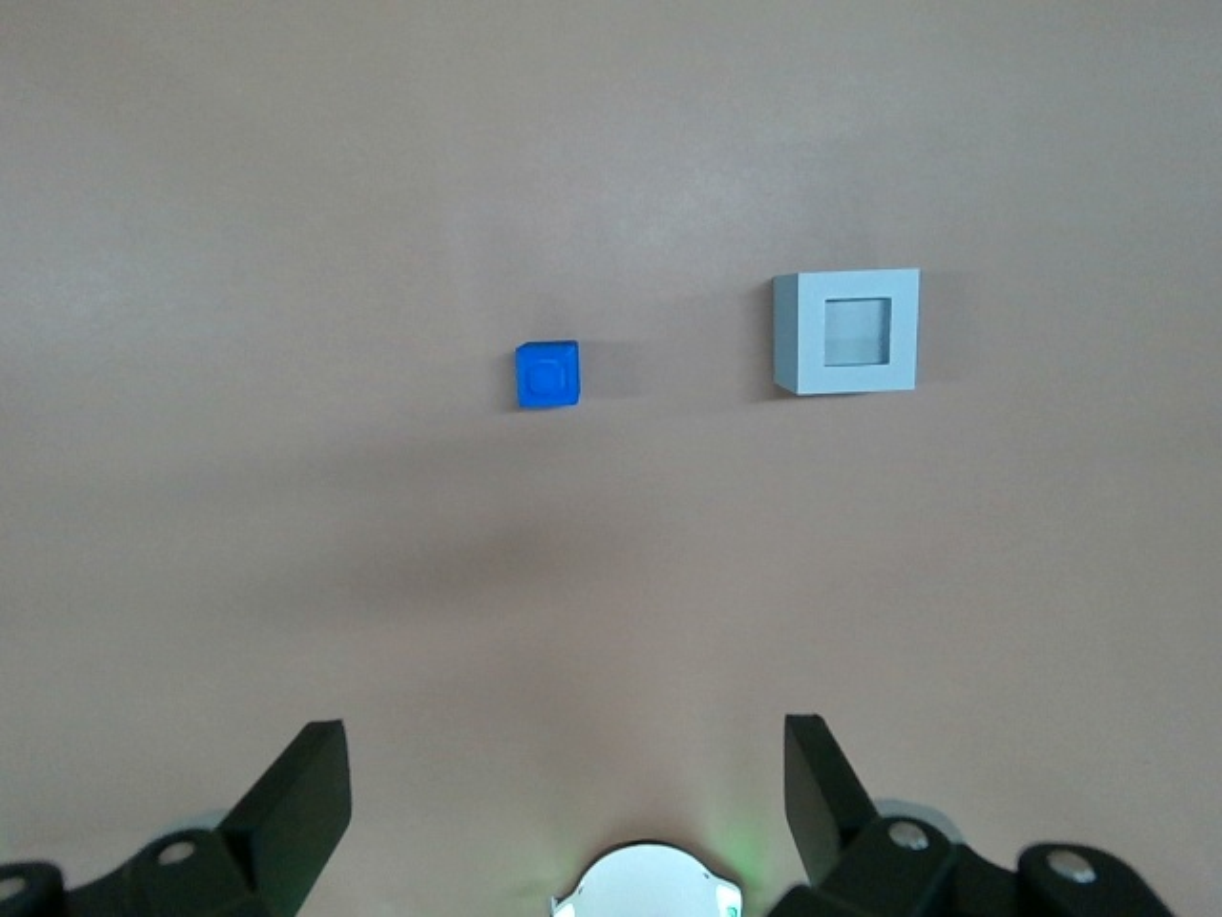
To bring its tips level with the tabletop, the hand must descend 492 millimeters.
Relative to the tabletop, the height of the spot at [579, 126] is 0 millimeters.
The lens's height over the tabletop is 633 millimeters.
